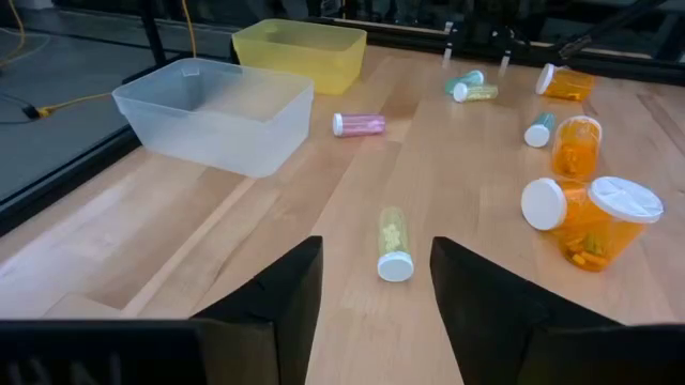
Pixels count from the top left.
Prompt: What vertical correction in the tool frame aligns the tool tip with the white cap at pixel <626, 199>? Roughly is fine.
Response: 0.03 m down

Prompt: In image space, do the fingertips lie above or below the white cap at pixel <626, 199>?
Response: below

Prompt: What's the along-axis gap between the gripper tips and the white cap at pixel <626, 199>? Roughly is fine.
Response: ~0.14 m

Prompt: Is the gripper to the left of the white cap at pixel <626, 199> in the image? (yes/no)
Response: yes

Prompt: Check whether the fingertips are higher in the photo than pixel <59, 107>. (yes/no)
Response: no

